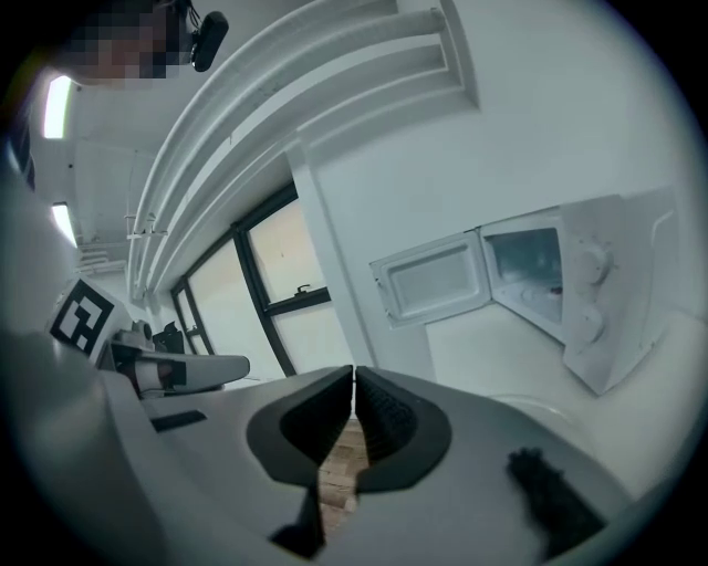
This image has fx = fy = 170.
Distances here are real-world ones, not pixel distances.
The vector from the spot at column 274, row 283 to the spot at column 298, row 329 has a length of 45.2 cm.
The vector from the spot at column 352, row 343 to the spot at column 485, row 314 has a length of 65.7 cm.
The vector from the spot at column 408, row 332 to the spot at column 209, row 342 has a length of 293.9 cm.
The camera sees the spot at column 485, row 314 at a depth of 41.9 cm.
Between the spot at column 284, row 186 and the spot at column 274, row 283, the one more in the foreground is the spot at column 284, row 186.
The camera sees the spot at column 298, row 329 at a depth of 135.8 cm.
